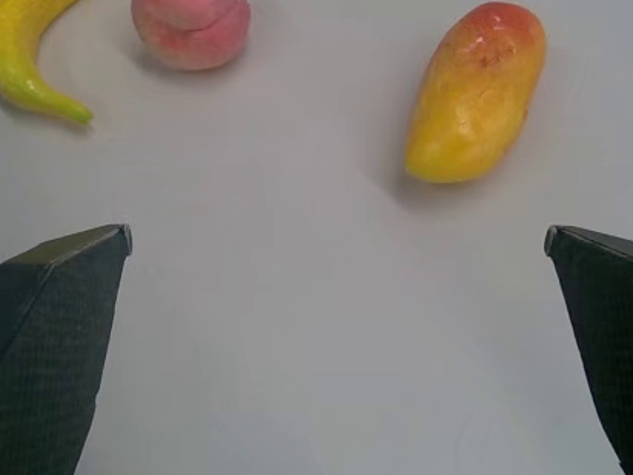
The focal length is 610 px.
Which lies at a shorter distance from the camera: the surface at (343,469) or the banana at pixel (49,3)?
the surface at (343,469)

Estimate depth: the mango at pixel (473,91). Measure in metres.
0.263 m

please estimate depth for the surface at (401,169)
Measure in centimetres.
29.3 cm

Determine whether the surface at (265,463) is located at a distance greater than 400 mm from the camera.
no

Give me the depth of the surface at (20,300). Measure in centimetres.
6.8 cm

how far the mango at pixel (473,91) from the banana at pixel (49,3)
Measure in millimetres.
241 mm

